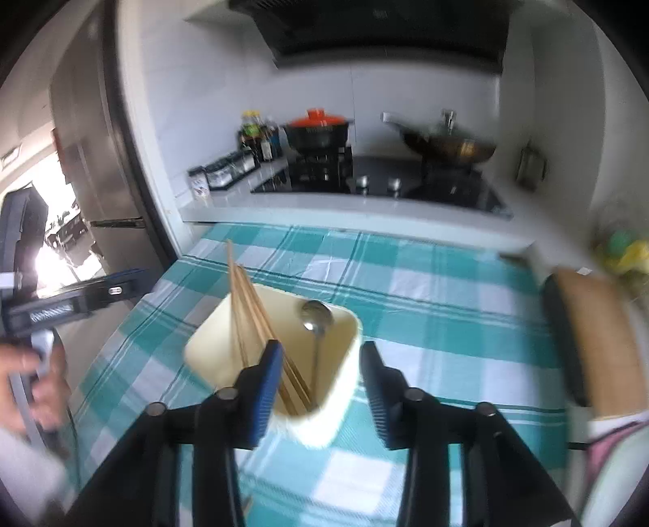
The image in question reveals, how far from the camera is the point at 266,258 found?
0.547 m

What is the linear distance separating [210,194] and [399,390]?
34.51 inches

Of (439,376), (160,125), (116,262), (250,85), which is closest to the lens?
(439,376)

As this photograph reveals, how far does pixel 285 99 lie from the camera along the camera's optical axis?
886 mm

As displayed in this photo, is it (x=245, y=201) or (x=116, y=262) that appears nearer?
(x=245, y=201)

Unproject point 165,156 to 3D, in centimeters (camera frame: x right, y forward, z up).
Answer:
(-49.0, 60.5, 39.2)

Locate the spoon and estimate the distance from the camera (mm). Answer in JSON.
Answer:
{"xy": [315, 320], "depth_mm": 274}

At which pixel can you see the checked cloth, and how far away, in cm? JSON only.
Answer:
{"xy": [426, 284], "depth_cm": 43.7}

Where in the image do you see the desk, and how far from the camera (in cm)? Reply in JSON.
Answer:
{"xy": [446, 316], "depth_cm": 37.7}

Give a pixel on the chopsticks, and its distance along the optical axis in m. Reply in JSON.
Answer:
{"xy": [247, 308], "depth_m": 0.279}

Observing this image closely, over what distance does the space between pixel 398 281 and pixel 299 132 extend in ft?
1.844

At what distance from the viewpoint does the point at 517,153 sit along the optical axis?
2.252 feet

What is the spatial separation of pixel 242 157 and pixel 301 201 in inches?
16.69

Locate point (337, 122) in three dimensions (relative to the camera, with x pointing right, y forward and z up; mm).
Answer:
(53, 661, 489)

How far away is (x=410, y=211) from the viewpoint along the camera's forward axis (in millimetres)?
539

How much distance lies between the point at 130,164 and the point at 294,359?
793 millimetres

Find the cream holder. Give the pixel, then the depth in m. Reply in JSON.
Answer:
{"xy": [344, 373], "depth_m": 0.208}

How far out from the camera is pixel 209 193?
757 mm

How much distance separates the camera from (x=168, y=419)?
0.062m

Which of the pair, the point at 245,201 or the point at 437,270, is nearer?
the point at 437,270

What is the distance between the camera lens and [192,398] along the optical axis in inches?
12.13

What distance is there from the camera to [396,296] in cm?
42.5
